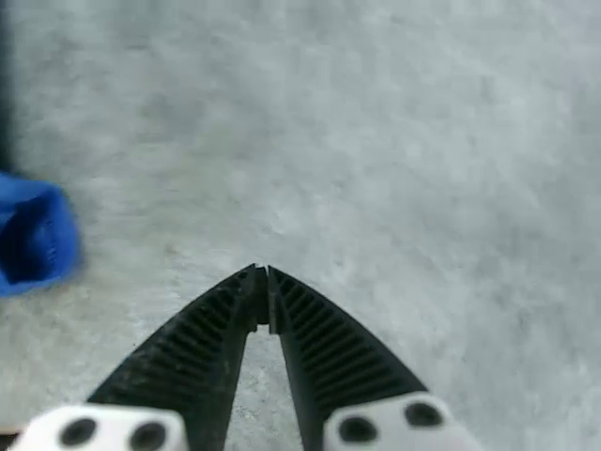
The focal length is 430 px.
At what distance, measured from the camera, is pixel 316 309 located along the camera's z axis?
114mm

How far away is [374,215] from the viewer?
187mm

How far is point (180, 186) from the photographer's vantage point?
183 millimetres

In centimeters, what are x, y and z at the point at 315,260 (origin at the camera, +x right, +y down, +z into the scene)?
(0.9, 1.9, 19.8)

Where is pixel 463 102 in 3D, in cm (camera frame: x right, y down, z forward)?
(6.5, -4.5, 16.5)

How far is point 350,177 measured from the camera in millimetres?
179

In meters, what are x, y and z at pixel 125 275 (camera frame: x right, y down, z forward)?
(-0.081, 0.027, 0.206)

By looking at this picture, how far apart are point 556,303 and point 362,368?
16.2cm

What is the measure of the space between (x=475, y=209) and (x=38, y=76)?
18.5 cm

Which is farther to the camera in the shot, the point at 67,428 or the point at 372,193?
the point at 372,193

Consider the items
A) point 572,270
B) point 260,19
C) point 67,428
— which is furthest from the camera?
point 572,270

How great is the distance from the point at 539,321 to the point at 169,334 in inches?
7.50

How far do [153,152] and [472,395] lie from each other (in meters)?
0.209

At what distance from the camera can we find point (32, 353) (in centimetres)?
22.9

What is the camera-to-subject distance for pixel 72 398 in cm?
24.5

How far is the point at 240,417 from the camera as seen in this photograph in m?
0.250

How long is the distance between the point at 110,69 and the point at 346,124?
9.3cm

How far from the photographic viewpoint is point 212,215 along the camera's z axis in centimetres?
18.9

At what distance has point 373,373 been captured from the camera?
90 millimetres

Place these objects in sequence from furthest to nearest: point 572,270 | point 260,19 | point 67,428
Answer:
1. point 572,270
2. point 260,19
3. point 67,428

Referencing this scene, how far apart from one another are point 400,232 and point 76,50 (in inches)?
5.87

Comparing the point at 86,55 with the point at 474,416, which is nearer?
the point at 86,55

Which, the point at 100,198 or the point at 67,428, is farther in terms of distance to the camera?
the point at 100,198
